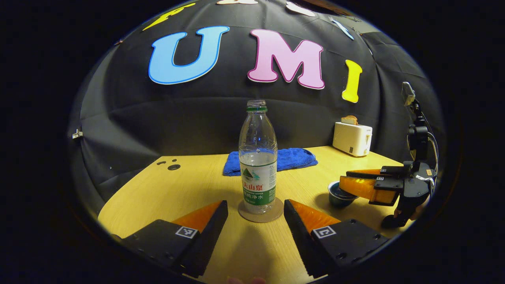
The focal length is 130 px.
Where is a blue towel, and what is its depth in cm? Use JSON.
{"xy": [295, 158], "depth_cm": 44.9}
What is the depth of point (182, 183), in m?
0.321
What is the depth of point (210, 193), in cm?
28.5
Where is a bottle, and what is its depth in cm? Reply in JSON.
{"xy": [257, 140], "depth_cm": 16.9}
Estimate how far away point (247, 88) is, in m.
0.408
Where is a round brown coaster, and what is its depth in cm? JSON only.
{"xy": [262, 218], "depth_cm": 20.5}
